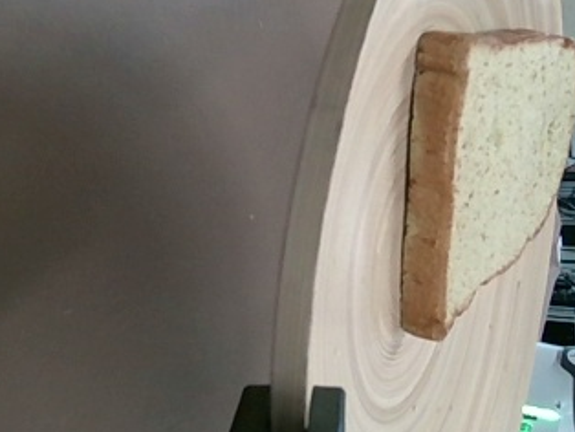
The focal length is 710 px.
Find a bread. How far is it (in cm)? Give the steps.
Pixel: (495, 171)
Edges: (482, 285), (498, 31)
Apparent size = sqrt((498 - 482)**2 + (285 - 31)**2) = 255 px
Actual size ~ 9.9 cm
Depth = focal length * actual size / apparent size = 710 * 9.9 / 255 = 27.6 cm
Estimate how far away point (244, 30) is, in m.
0.42
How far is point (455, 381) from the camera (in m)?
0.31
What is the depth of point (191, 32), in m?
0.38
